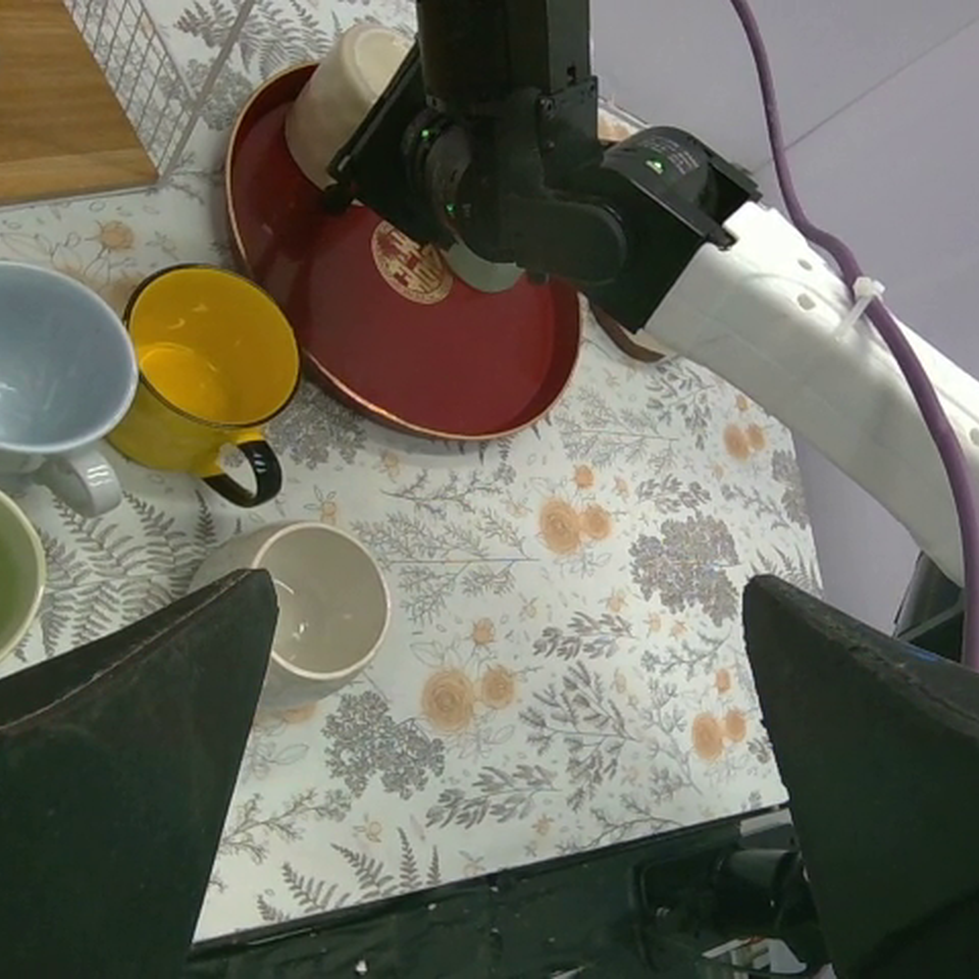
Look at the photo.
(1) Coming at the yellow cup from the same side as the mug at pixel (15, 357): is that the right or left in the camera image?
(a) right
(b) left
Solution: (b)
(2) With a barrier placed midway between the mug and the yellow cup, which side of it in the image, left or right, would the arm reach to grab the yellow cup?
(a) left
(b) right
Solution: (b)
